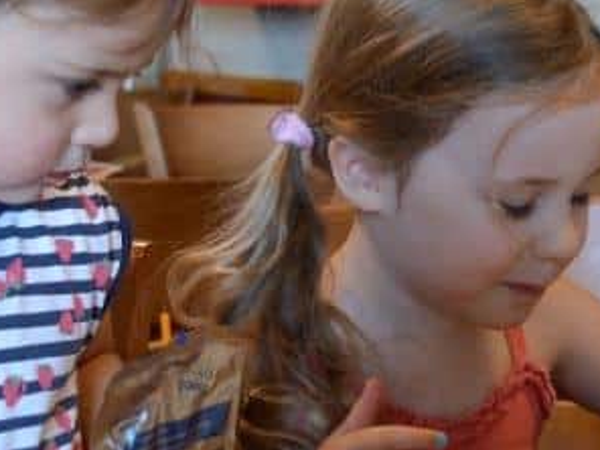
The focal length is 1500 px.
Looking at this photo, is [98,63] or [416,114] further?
[416,114]

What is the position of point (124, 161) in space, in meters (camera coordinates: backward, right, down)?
(-4.27, -0.50, -0.18)

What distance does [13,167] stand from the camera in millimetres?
869

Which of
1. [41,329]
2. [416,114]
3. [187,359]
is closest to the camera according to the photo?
[187,359]

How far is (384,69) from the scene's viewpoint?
46.1 inches

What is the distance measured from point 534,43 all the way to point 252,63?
11.5ft

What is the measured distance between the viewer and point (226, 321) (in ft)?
4.06

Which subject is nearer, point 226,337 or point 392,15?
point 226,337

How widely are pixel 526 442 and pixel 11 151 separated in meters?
0.64

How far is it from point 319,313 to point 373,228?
8 cm

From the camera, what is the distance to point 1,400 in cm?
95

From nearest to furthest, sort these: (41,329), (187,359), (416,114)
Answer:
(187,359) → (41,329) → (416,114)

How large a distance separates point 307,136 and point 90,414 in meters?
0.33

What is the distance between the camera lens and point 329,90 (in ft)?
4.05

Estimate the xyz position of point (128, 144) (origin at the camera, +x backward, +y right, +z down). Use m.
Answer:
(-4.62, -0.53, -0.25)

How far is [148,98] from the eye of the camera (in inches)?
198

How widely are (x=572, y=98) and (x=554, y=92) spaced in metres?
0.02

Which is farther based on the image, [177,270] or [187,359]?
[177,270]

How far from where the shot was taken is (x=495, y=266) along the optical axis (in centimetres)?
114

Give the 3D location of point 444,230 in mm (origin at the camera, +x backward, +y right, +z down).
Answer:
(-1170, 113, 4)

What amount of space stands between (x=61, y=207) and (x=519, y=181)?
35 cm

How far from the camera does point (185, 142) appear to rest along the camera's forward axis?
118 inches

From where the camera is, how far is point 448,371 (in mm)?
1311
